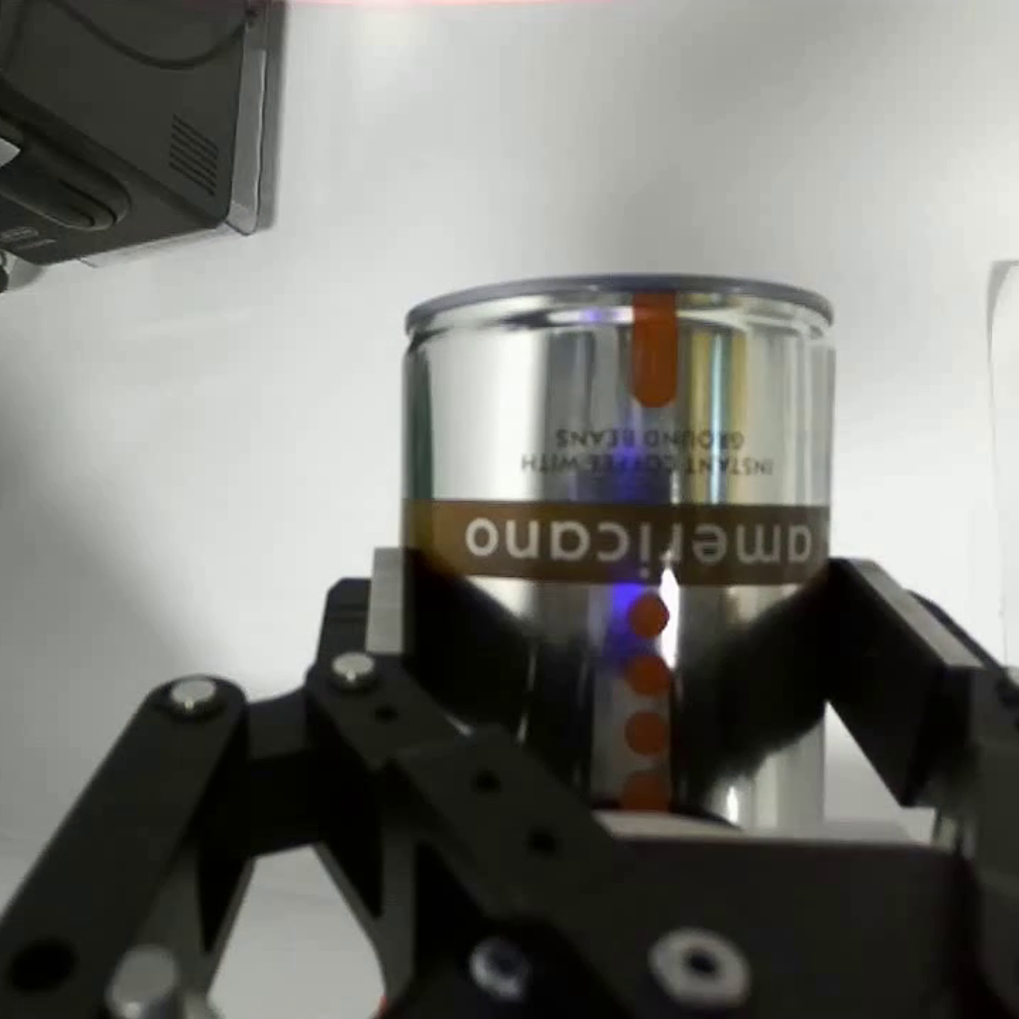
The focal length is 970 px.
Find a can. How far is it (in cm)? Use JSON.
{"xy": [619, 398], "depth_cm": 13.9}
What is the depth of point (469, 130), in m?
0.664
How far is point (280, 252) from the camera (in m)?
0.730
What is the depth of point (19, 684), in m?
0.799
